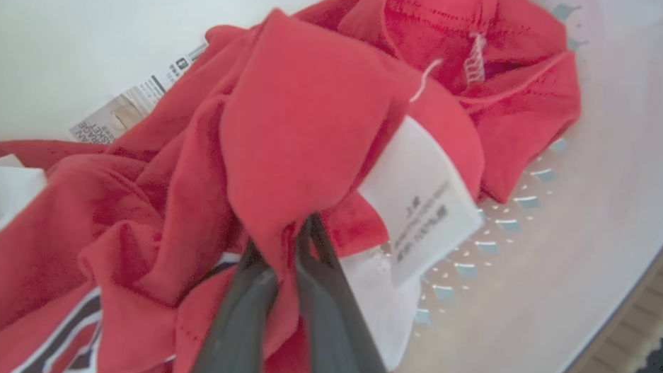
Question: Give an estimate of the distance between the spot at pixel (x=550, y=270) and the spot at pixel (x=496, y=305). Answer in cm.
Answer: About 1.9 cm.

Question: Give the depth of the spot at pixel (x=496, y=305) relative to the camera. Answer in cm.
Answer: About 10.8 cm.

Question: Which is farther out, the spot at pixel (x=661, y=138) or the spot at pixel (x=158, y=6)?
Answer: The spot at pixel (x=158, y=6).

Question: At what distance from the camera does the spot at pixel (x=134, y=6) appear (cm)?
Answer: About 15.2 cm.

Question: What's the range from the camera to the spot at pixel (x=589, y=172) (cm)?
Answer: About 12.3 cm.

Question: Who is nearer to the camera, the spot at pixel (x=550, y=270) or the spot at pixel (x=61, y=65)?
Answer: The spot at pixel (x=550, y=270).

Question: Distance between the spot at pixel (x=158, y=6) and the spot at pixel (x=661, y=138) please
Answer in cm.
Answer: About 20.1 cm.

